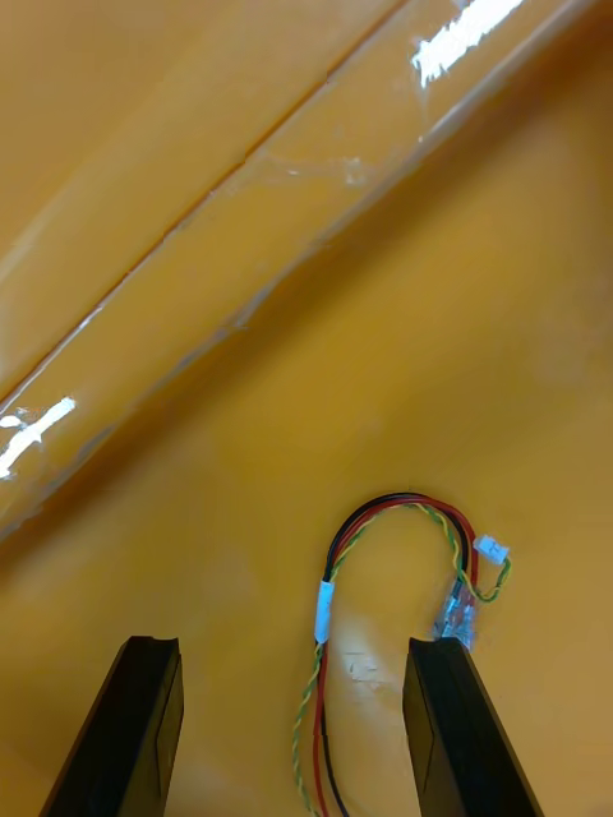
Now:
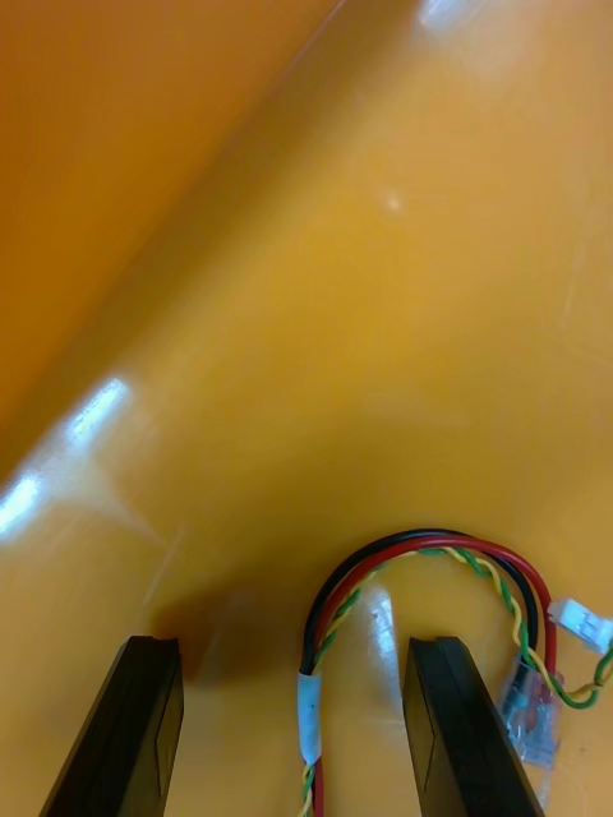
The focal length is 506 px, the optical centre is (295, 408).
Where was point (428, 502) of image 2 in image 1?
[408, 476]
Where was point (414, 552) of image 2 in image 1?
[398, 505]
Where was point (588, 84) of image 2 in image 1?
[506, 261]
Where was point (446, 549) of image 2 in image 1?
[417, 505]
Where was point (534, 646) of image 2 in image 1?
[465, 569]
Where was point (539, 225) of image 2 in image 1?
[479, 327]
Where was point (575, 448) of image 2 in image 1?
[493, 449]
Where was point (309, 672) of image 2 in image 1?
[328, 580]
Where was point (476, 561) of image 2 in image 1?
[435, 514]
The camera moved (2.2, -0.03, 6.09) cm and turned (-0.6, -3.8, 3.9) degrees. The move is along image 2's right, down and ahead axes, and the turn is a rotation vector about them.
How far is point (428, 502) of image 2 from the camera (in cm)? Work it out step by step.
Same point in image 1: (408, 476)
Lens distortion: small
Without the rotation = (408, 476) rotated by (0.6, 3.8, -3.9) degrees = (448, 463)
Disparity in y = 463 - 502 = -39 px
Pixels from centre = 463 - 408 = 55 px
Depth = (focal length * move down - pixels from centre * move ahead) / disparity = (506 * (-0.03) - 55 * 6.09) / (-39) = (-15.18 - 334.95) / (-39) = -350.13 / (-39) = 9.0 cm
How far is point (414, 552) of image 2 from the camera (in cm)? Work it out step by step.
Same point in image 1: (398, 505)
Lens distortion: small
Without the rotation = (398, 505) rotated by (0.6, 3.8, -3.9) degrees = (440, 493)
Disparity in y = 493 - 552 = -59 px
Pixels from centre = 493 - 408 = 85 px
Depth = (focal length * move down - pixels from centre * move ahead) / disparity = (506 * (-0.03) - 85 * 6.09) / (-59) = (-15.18 - 517.65) / (-59) = -532.83 / (-59) = 9.0 cm
